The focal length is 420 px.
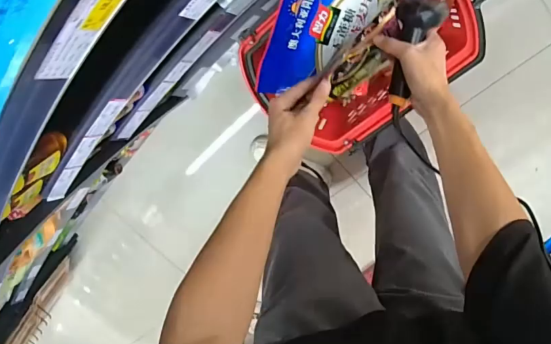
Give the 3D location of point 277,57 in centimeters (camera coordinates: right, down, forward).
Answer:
(0.0, -19.4, 68.7)

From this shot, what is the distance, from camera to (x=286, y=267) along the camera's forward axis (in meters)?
0.73

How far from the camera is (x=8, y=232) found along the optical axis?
1.932 ft

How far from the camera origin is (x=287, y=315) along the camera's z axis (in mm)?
580

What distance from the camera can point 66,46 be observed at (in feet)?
0.90

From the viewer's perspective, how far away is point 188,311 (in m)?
0.38

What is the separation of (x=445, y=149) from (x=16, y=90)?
0.43m

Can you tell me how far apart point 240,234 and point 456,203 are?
0.23m

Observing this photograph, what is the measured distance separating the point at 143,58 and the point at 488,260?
0.48 m

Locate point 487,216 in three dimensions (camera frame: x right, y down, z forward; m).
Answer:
(0.208, 0.039, 0.372)

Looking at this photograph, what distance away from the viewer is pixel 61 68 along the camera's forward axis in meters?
0.29

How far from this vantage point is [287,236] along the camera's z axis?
2.760ft

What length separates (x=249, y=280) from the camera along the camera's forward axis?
423mm

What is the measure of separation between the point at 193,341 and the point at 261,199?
0.18 metres

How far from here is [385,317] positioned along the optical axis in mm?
512

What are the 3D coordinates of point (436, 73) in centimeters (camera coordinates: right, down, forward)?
(19.3, -12.6, 47.8)
